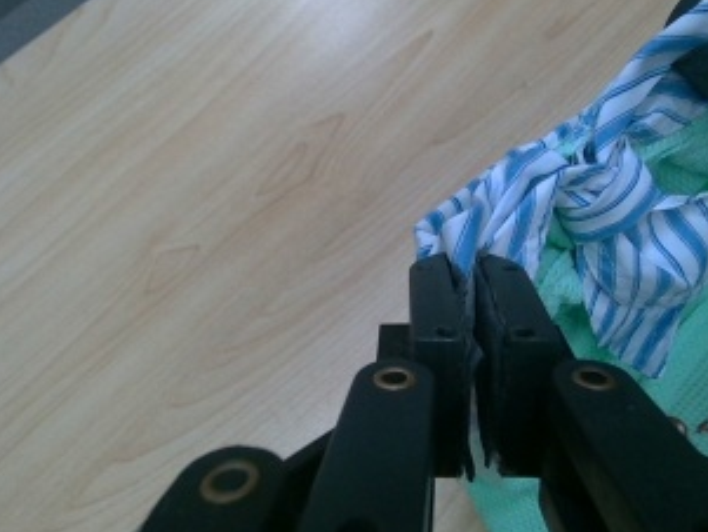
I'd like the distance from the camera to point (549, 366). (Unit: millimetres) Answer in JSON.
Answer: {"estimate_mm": 70}
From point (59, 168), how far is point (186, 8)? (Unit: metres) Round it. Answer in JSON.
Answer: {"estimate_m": 0.12}
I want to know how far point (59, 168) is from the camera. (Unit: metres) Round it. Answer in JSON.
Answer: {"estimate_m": 0.28}
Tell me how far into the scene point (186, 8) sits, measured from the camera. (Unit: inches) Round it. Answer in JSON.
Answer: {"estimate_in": 12}
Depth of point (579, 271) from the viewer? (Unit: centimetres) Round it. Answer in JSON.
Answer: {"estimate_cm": 12}
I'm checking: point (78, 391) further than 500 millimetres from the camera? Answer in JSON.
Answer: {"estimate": false}
